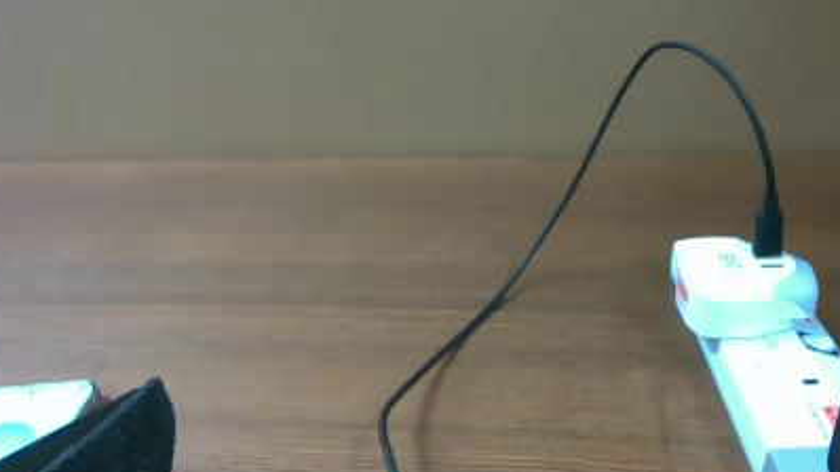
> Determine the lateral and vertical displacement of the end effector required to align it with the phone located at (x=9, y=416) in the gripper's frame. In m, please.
left 0.251 and down 0.184
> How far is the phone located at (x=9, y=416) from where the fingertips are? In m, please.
0.363
